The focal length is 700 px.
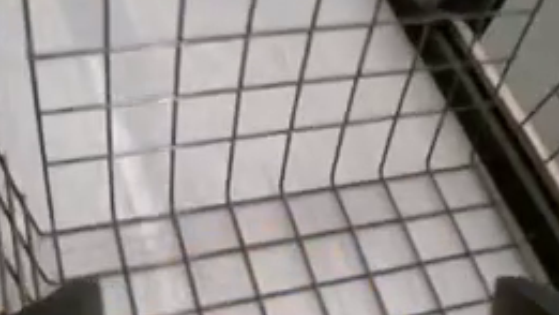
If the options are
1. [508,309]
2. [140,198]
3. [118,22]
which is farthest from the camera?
[118,22]

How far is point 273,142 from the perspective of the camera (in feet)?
1.284

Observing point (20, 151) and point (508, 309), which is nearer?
point (508, 309)

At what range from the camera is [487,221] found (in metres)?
0.387

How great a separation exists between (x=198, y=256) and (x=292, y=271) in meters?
0.047

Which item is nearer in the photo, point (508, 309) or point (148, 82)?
point (508, 309)

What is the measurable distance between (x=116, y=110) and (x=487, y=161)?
21.4 centimetres

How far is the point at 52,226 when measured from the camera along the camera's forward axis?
0.327 meters

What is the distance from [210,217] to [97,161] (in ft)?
0.219

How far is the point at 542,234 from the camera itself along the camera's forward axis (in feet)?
1.268

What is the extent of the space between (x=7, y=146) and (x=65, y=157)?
3.0 cm

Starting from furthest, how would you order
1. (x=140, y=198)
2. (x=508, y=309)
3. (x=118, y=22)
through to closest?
1. (x=118, y=22)
2. (x=140, y=198)
3. (x=508, y=309)

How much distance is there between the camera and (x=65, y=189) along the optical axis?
0.343 meters

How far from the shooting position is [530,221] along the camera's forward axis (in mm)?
391

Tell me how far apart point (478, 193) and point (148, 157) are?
18.5 centimetres

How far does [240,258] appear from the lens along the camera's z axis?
34.2 centimetres

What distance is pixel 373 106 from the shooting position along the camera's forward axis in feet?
1.393

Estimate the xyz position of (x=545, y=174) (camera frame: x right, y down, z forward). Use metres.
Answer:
(0.146, 0.010, 0.397)

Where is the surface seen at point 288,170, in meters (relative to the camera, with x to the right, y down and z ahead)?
(0.004, 0.007, 0.381)

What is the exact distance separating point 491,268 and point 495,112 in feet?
0.349

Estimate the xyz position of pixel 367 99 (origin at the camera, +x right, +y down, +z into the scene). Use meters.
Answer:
(0.052, -0.034, 0.428)

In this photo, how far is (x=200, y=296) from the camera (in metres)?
0.323
